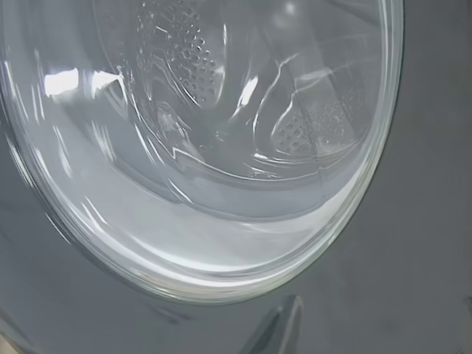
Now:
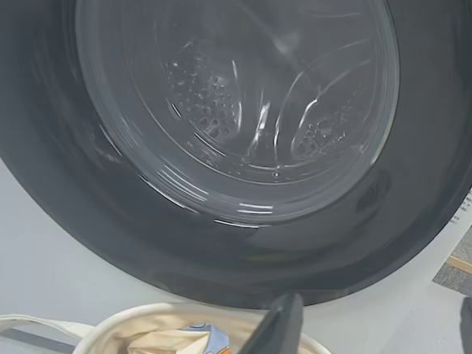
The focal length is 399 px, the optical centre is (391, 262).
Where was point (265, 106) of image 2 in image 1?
[252, 81]
